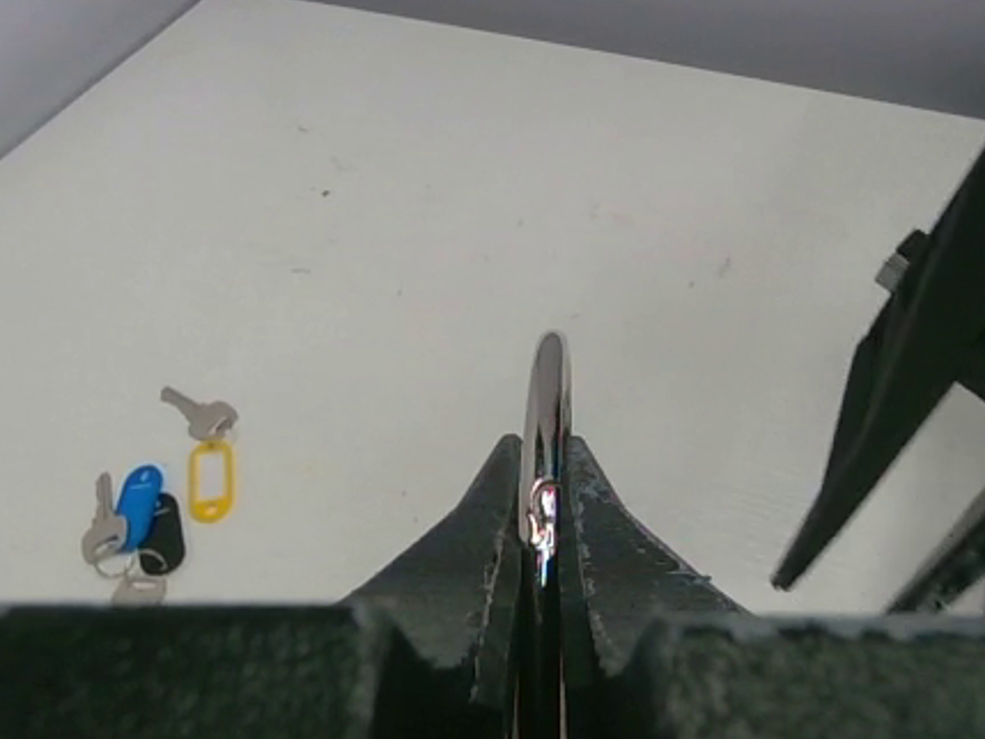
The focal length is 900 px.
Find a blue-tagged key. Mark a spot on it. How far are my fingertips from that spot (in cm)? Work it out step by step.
Where the fingertips would meet: at (550, 453), depth ≈ 14.9 cm
Blue-tagged key: at (143, 485), depth ≈ 46.1 cm
Forward = object depth - fingertip depth = 46.1 - 14.9 = 31.2 cm
Right of the fingertips ≈ -20.9 cm
Down from the fingertips ≈ 5.5 cm
Straight-line distance = √(forward² + right² + down²) = √(31.2² + (-20.9)² + 5.5²) = 38.0 cm
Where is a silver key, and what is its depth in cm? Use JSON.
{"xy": [210, 421], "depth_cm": 49.0}
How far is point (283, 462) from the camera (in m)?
0.471
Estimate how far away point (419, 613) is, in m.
0.076
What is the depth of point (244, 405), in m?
0.498
